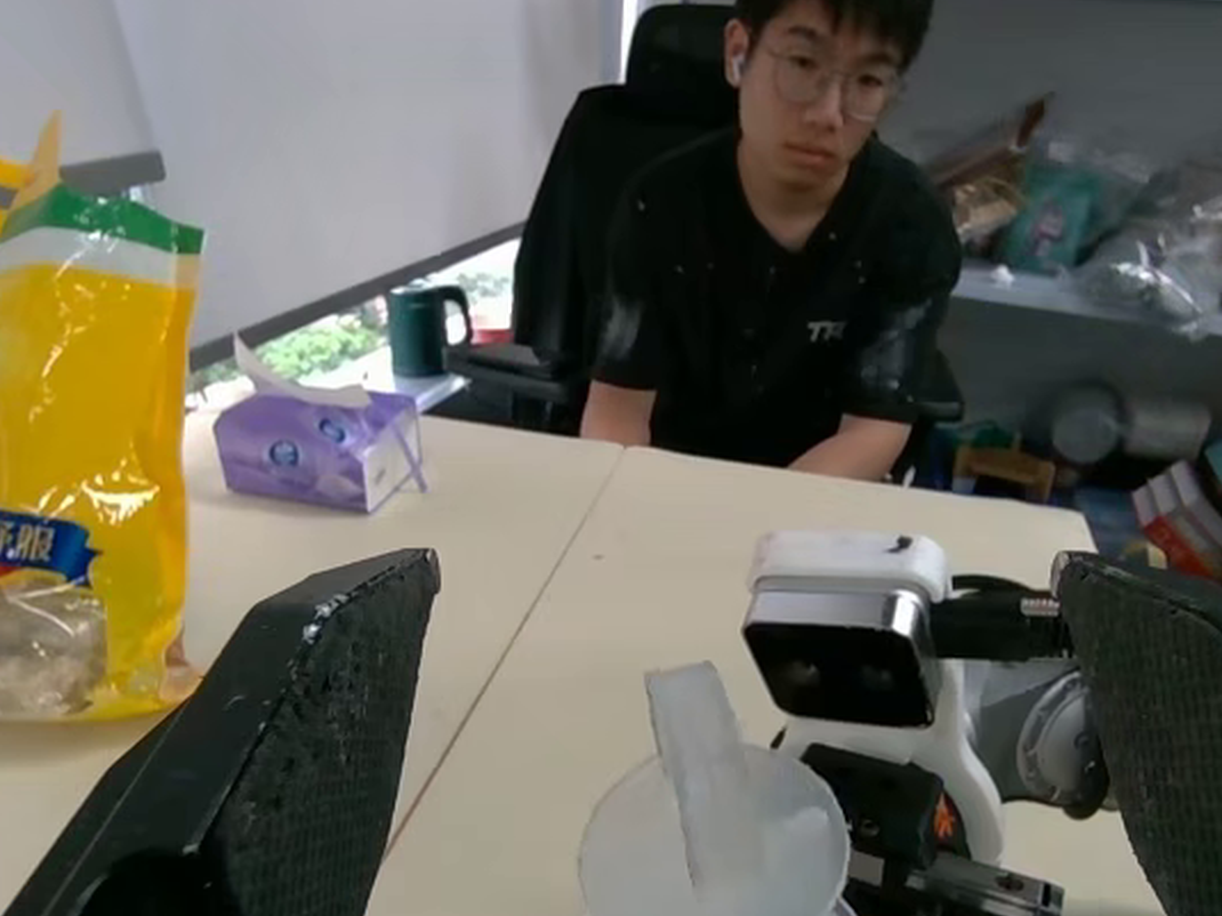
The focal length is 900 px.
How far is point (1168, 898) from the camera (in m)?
0.082
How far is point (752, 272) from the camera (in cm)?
96.8
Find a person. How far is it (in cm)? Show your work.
Position in the image: (812, 259)
Edges: (631, 182), (956, 232)
Apparent size = √((956 − 631)² + (232 − 182)²) = 329 px
Real size ≈ 36.2 cm
Depth = focal length × real size / apparent size = 900 × 36.2 / 329 = 99.0 cm
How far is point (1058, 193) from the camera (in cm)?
146.6
